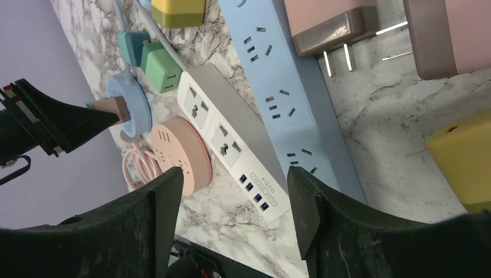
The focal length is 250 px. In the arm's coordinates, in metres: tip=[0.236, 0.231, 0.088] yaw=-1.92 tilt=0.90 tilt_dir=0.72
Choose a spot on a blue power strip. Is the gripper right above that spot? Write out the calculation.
Blue power strip: pixel (284, 75)
Going straight down, the gripper lands at: (286, 144)
Error right in the image ≈ -0.005 m
Error up in the image ≈ 0.048 m
Image right, in the arm's axes = (cos(yaw), sin(yaw)) = (cos(-1.92), sin(-1.92)) = (-0.342, -0.940)
Image up, in the arm's axes = (-sin(yaw), cos(yaw)) = (0.940, -0.342)
Move = error right × image right + error up × image up = -0.005 × (-0.342, -0.940) + 0.048 × (0.940, -0.342) = (0.047, -0.012) m
Goal = tip + move = (0.236, 0.231) + (0.047, -0.012) = (0.283, 0.219) m
Distance to move = √(0.047² + (-0.012)²) = 0.049 m
Lined up (within 0.02 m)? 0.049 ≥ 0.02, so no
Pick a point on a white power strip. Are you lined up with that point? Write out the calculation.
White power strip: pixel (230, 127)
Going straight down, the gripper lands at: (286, 144)
Error right in the image ≈ -0.057 m
Error up in the image ≈ -0.005 m (measured in the arm's xy plane; from this camera angle, the point appears above the landing spot)
Image right, in the arm's axes = (cos(yaw), sin(yaw)) = (cos(-1.92), sin(-1.92)) = (-0.342, -0.940)
Image up, in the arm's axes = (-sin(yaw), cos(yaw)) = (0.940, -0.342)
Move = error right × image right + error up × image up = -0.057 × (-0.342, -0.940) + (-0.005) × (0.940, -0.342) = (0.015, 0.055) m
Goal = tip + move = (0.236, 0.231) + (0.015, 0.055) = (0.251, 0.286) m
Distance to move = √(0.015² + 0.055²) = 0.057 m
Lined up (within 0.02 m)? 0.057 ≥ 0.02, so no
